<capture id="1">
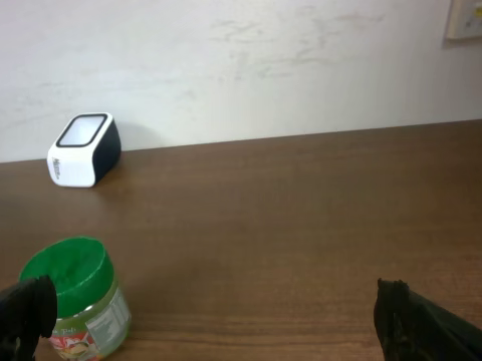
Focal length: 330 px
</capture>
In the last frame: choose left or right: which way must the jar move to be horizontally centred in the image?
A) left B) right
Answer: B
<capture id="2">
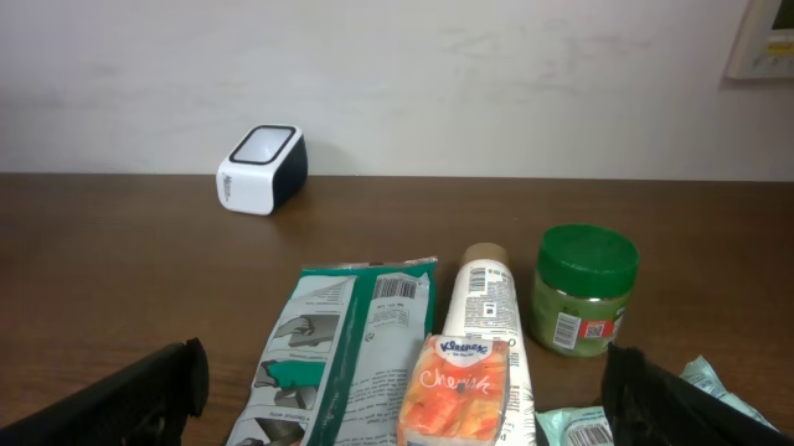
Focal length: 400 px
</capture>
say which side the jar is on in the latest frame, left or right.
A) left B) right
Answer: B
